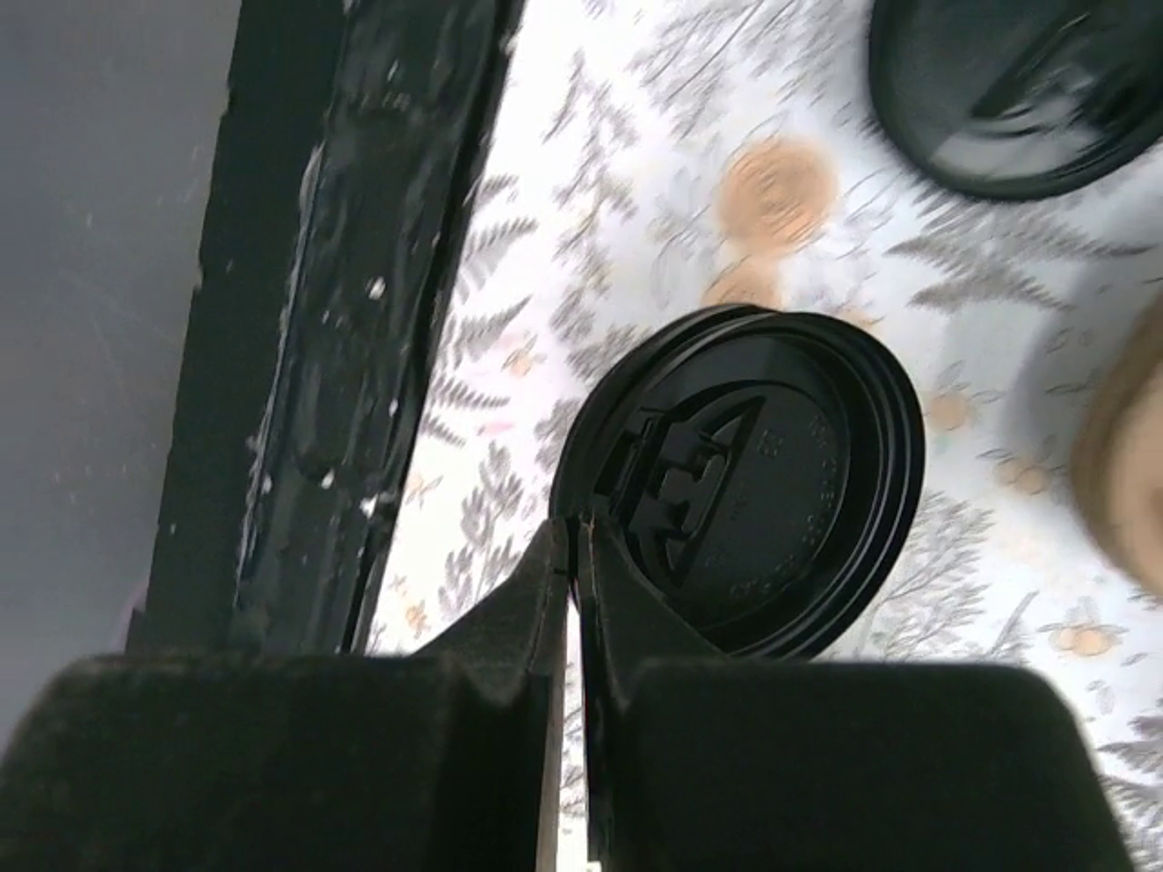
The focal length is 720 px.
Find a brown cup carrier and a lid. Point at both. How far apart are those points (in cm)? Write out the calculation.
Brown cup carrier: at (1116, 464), depth ≈ 17.7 cm
Lid: at (749, 445), depth ≈ 16.4 cm
Offset in the image plane ≈ 9.6 cm
Depth offset = 17.7 − 16.4 = 1.3 cm
Straight-line distance = √(offset in the image plane² + depth offset²) = √(9.6² + 1.3²) = 9.7 cm
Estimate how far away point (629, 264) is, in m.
0.28
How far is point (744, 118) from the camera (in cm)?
25.6
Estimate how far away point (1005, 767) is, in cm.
3.1
